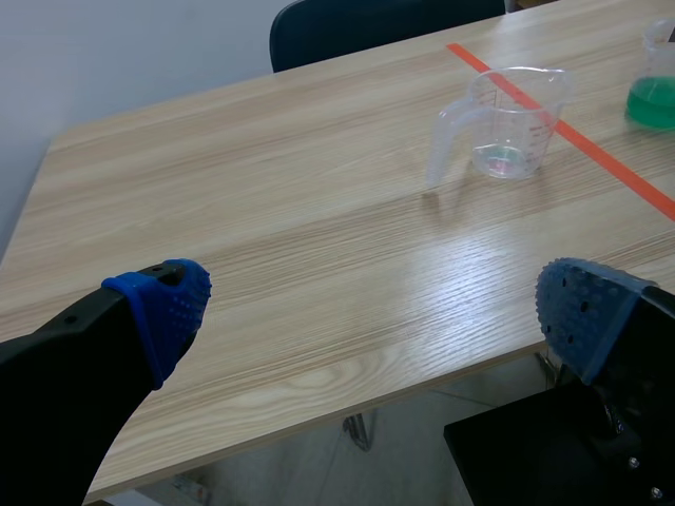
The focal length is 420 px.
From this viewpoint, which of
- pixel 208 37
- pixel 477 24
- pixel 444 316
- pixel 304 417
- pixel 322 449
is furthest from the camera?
pixel 322 449

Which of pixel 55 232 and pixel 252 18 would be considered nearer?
pixel 55 232

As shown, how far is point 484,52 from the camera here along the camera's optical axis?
2.125ft

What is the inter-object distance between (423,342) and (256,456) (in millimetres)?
834

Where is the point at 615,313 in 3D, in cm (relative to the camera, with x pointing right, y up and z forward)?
(5.2, -1.0, 7.7)

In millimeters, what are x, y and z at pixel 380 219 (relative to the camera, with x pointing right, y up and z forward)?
(40, 42, 420)

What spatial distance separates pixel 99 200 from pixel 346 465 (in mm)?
772

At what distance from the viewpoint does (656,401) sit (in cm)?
7.3

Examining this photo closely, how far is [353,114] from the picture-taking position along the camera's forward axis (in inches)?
22.44

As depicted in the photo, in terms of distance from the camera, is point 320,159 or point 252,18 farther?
point 252,18

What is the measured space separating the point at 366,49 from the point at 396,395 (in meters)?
0.65

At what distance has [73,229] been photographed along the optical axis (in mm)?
478

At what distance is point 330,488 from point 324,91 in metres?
0.83

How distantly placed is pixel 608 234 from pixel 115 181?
1.849ft

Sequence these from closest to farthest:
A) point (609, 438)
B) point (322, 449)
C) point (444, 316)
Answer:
1. point (444, 316)
2. point (609, 438)
3. point (322, 449)

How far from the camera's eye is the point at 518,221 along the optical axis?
1.293 ft

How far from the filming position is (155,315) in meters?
0.09

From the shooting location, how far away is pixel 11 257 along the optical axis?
18.05 inches

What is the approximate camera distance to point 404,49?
693 mm

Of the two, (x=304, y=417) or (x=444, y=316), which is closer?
(x=304, y=417)

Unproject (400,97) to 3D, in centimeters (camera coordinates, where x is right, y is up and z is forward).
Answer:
(8.4, 23.3, 58.5)

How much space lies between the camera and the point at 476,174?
0.45m

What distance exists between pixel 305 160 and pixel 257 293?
205 millimetres
